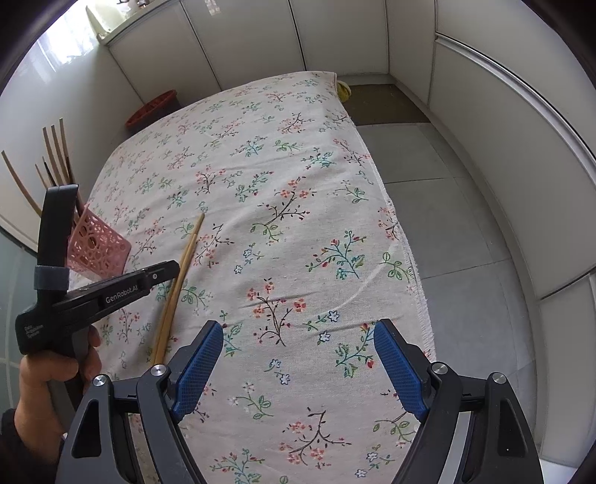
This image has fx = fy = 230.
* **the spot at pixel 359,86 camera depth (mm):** 865
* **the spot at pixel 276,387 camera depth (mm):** 163
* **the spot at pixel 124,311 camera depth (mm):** 226
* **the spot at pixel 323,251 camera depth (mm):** 203
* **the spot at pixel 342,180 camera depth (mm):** 230
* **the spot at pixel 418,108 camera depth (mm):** 732
